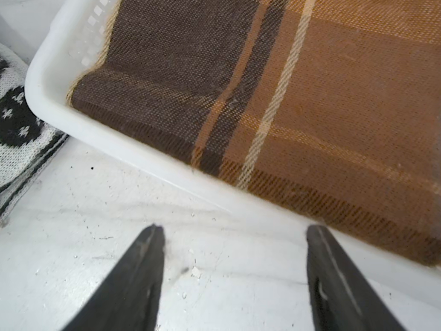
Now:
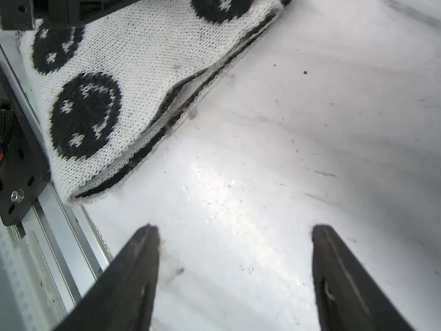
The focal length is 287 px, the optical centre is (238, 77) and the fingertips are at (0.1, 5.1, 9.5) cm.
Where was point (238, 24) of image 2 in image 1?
[34, 145]
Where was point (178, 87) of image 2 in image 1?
out of view
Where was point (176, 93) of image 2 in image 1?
out of view
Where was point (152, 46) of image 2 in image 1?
out of view
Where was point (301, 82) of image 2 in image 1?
[89, 175]
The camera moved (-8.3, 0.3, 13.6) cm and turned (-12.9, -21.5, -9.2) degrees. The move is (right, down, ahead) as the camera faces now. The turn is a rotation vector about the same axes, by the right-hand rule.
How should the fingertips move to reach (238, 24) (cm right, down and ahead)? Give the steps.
Match in image 1: (34, 145)
Lens distortion: small
Without the rotation = (34, 145) rotated by (12.9, 21.5, 9.2) degrees = (167, 54)
Shift in x = 167 - 238 = -71 px
Pixels from centre = 167 - 238 = -71 px
Depth = (focal length * move right - pixels from centre * move ahead) / shift = (287 * (-8.3) - (-71) * 13.6) / (-71) = (-2382.1 - (-965.6)) / (-71) = -1416.5 / (-71) = 20.0 cm
Right of the camera: about 0.0 cm
Down from the camera: about -3.4 cm
From the fingertips = (right, down, depth) - fingertips = (0.0, -3.4, 20.0) - (0.1, 5.1, 9.5) = (-0.1, -8.5, 10.5) cm
Is that point where the fingertips would close? no
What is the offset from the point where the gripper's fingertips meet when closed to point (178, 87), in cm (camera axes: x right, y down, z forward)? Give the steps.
Match in image 1: out of view, so can't triangulate
Depth by eye: about 21.6 cm
Right of the camera = (x - centre x) * depth / focal length = (178 - 238) * 21.6 / 287 = -4.5 cm
Down from the camera = (y - centre y) * depth / focal length = (87 - 77) * 21.6 / 287 = 0.8 cm
From the fingertips = (right, down, depth) - fingertips = (-4.5, 0.8, 21.6) - (0.1, 5.1, 9.5) = (-4.6, -4.3, 12.1) cm
Is that point where the fingertips would close? no
